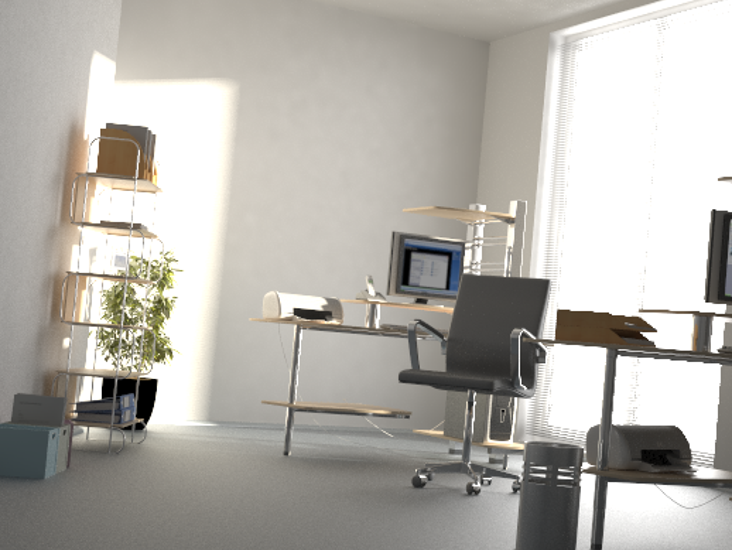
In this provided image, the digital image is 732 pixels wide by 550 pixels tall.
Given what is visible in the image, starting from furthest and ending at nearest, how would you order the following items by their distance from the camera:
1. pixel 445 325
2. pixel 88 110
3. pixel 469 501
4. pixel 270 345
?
pixel 445 325 → pixel 270 345 → pixel 88 110 → pixel 469 501

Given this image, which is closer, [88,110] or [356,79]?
[88,110]

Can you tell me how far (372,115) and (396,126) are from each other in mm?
209

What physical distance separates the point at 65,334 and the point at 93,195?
753mm

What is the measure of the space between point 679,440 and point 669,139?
3.52 m

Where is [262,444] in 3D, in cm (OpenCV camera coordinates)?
(-60, 99, 741)

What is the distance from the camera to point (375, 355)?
29.8ft

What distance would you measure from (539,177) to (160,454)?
3595 mm

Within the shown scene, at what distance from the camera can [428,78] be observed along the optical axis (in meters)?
9.28

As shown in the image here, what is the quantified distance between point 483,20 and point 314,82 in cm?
129

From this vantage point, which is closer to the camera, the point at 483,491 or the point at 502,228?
the point at 483,491

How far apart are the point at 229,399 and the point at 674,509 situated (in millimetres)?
3697

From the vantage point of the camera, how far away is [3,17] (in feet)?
17.3

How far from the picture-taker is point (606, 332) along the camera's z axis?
4485 mm

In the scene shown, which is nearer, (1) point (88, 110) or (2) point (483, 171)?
(1) point (88, 110)

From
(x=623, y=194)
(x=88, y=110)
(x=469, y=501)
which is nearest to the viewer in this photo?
(x=469, y=501)

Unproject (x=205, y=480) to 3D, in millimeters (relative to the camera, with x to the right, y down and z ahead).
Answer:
(-696, 896, 5553)

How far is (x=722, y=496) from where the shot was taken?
646cm

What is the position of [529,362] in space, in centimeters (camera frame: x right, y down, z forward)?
(80, 43, 608)

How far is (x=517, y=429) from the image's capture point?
867cm

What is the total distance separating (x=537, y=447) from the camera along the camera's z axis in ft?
13.8

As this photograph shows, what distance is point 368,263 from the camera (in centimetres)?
905

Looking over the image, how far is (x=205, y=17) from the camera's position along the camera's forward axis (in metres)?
8.51
